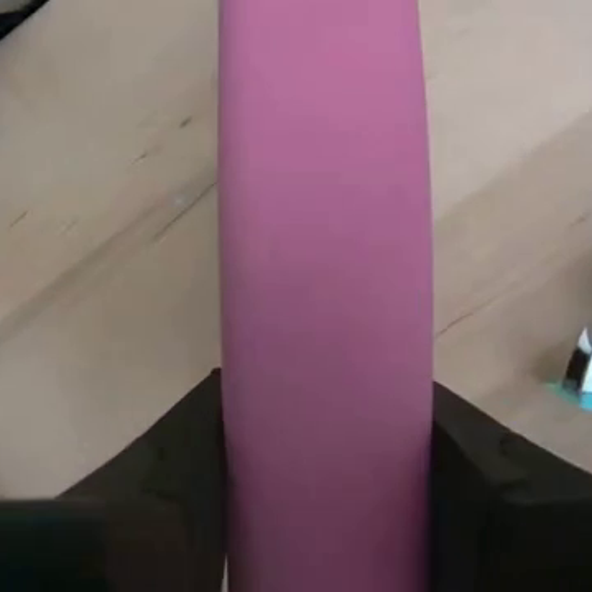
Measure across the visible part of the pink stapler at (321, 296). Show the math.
True size ≈ 3.2 cm
Opposite edges: (221, 296), (431, 296)
Apparent size = 431 − 221 = 210 px
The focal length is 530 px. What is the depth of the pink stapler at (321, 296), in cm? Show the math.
Depth = focal length × true size / apparent size = 530 × 3.2 / 210 = 8.1 cm
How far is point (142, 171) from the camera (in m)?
0.149
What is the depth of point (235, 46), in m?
0.081
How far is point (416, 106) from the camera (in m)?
0.080
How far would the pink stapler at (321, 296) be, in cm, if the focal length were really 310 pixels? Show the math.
Depth = focal length × true size / apparent size = 310 × 3.2 / 210 = 4.7 cm
